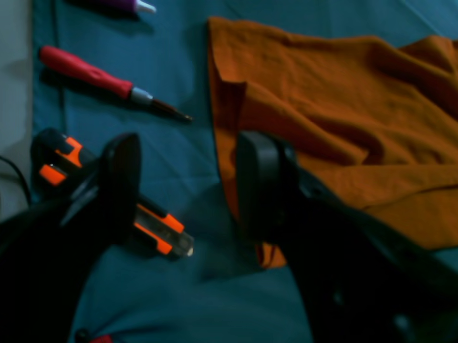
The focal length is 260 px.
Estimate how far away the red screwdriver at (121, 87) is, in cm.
22.4
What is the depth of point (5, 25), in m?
0.237
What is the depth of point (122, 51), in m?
0.249
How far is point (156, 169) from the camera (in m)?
0.239
